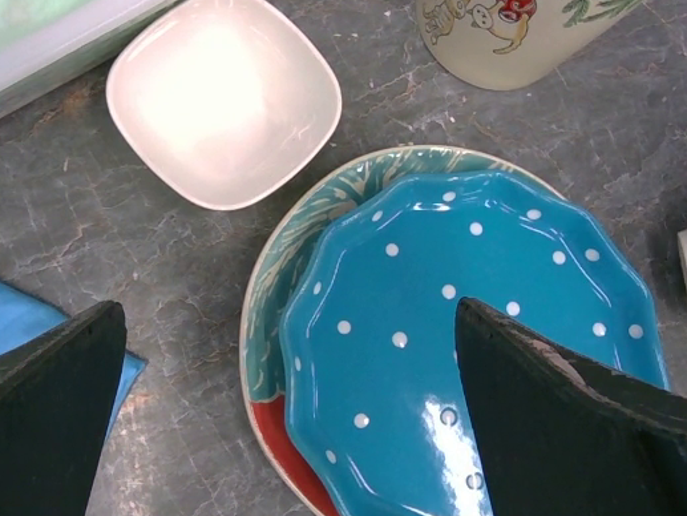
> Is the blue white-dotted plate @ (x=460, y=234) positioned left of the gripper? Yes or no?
No.
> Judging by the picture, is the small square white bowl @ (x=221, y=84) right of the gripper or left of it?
left
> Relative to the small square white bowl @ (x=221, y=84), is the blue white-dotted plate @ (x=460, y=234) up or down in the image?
down
